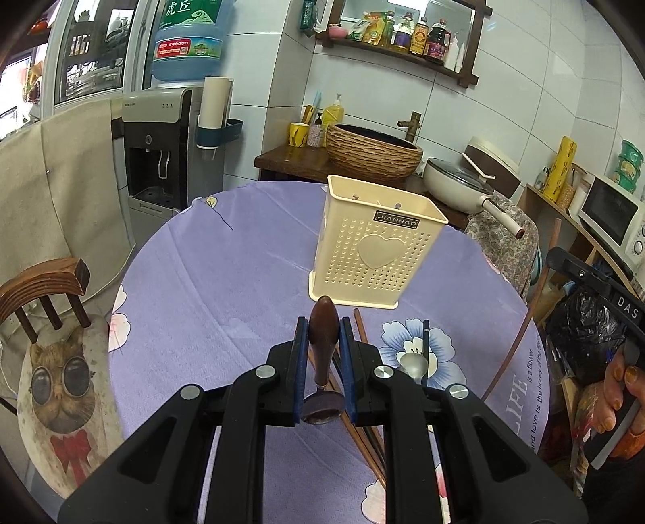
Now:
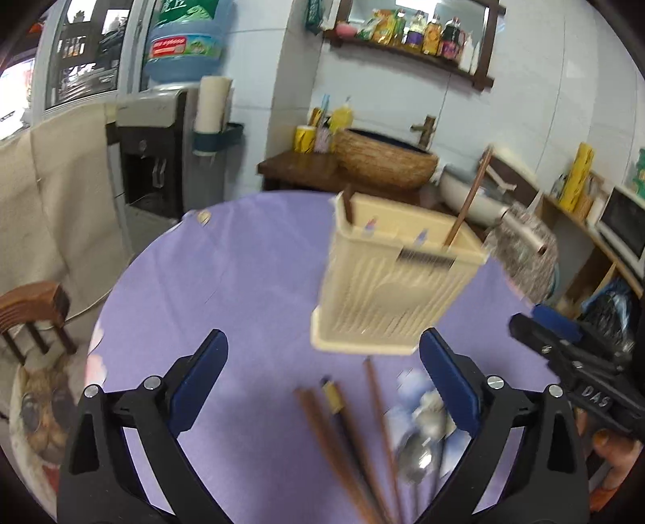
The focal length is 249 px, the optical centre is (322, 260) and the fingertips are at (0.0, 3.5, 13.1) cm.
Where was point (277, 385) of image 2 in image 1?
[280, 327]
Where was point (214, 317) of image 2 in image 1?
[225, 277]
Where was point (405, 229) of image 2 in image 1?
[383, 201]
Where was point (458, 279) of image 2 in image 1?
[426, 237]
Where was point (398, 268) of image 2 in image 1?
[375, 225]
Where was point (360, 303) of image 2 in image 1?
[347, 255]
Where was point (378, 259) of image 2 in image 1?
[360, 217]
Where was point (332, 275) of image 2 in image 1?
[324, 234]
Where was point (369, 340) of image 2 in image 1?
[356, 294]
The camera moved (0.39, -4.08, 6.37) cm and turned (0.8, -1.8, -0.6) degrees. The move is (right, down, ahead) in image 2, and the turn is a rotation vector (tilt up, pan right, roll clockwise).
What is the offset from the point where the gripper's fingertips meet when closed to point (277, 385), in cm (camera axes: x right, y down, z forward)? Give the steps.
Same point in image 1: (280, 327)
Lens distortion: too large to triangulate
Depth ≈ 22.3 cm
Right of the camera ≈ -4.5 cm
Down from the camera ≈ 12.4 cm
From the fingertips = (right, down, depth) − fingertips = (-4.5, 12.4, 22.3) − (0.0, 3.5, 13.1) = (-4.5, 8.9, 9.2) cm
Is that point where the fingertips would close? no
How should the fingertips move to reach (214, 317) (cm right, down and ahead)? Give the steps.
Same point in image 1: (225, 277)
Lens distortion: too large to triangulate
Depth ≈ 27.0 cm
Right of the camera ≈ -12.8 cm
Down from the camera ≈ 6.7 cm
From the fingertips = (right, down, depth) − fingertips = (-12.8, 6.7, 27.0) − (0.0, 3.5, 13.1) = (-12.8, 3.2, 13.9) cm
Is that point where the fingertips would close? no
